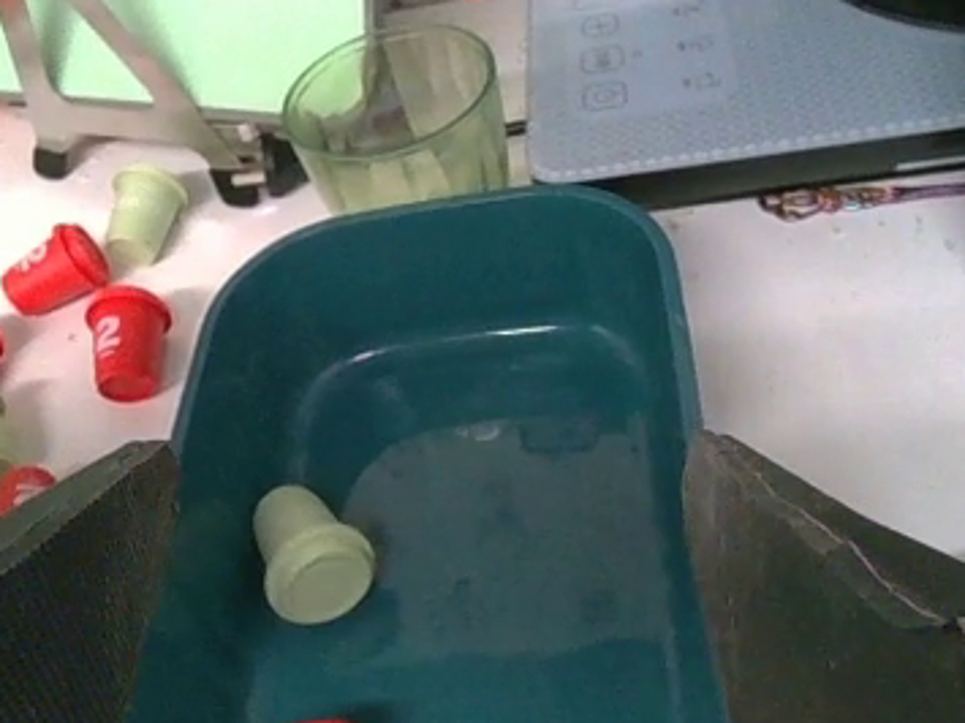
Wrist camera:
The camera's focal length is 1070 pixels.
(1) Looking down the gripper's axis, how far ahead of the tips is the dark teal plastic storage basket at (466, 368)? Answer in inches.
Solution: 7 inches
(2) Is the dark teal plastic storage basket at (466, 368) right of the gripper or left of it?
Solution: right
